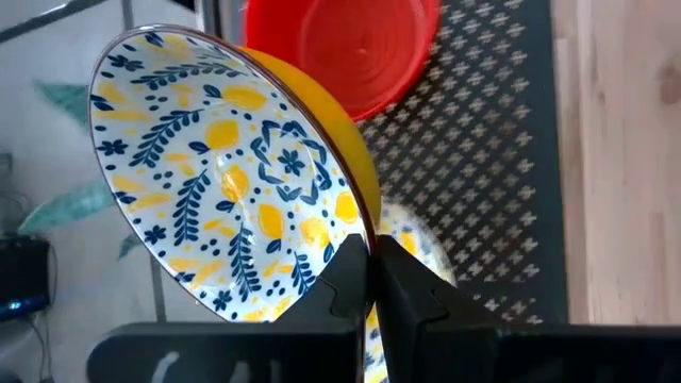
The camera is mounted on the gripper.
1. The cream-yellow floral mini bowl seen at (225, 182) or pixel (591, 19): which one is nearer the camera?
the cream-yellow floral mini bowl seen at (225, 182)
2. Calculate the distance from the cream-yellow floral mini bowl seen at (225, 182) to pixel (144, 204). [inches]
~1.4 inches
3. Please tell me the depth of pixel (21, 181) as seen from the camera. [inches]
~90.2 inches
